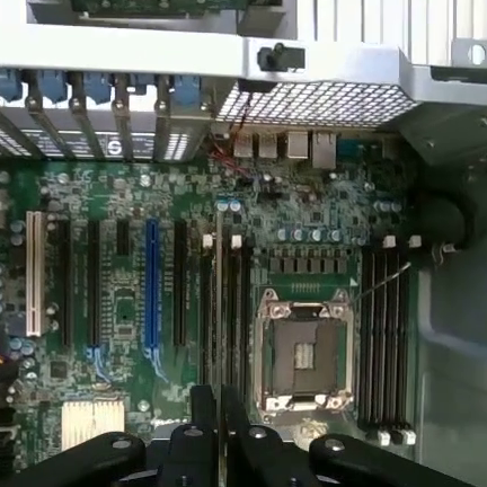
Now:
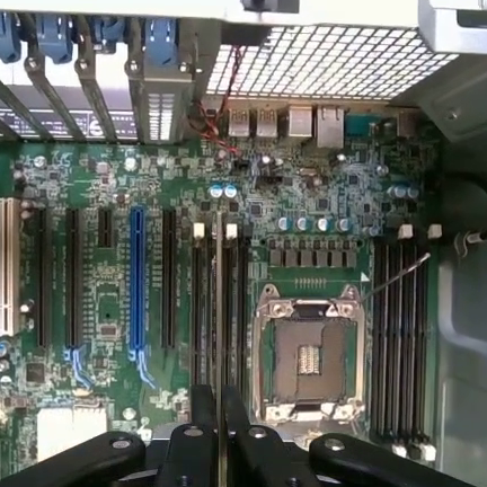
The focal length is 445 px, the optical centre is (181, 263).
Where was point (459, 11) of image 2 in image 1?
[432, 67]
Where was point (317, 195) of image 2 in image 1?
[311, 209]
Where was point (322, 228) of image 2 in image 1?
[316, 238]
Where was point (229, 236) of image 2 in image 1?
[234, 246]
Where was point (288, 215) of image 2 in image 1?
[285, 227]
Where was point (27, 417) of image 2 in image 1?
[51, 410]
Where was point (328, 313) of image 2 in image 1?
[321, 315]
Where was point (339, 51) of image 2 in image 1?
[334, 92]
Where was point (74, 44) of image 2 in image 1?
[112, 87]
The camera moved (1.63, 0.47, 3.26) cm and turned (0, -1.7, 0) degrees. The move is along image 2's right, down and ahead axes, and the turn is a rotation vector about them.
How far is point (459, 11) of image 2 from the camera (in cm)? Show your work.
Match in image 1: (432, 67)
Lens distortion: small
Corrected for the turn = (432, 67) rotated by (0, 1.7, 0) degrees = (450, 64)
Parallax in y = 64 − 11 = 53 px
Pixels from centre = 64 − 263 = -199 px
Depth = (focal length × move down − pixels from centre × move ahead) / parallax = (445 × 0.47 − (-199) × 3.26) / 53 = (209.15 − (-648.74)) / 53 = 857.89 / 53 = 16.2 cm
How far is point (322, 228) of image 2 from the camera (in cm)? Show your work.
Match in image 1: (316, 238)
Lens distortion: small
Corrected for the turn = (316, 238) rotated by (0, 1.7, 0) degrees = (331, 238)
Parallax in y = 238 − 228 = 10 px
Pixels from centre = 238 − 263 = -25 px
Depth = (focal length × move down − pixels from centre × move ahead) / parallax = (445 × 0.47 − (-25) × 3.26) / 10 = (209.15 − (-81.5)) / 10 = 290.65 / 10 = 29.1 cm
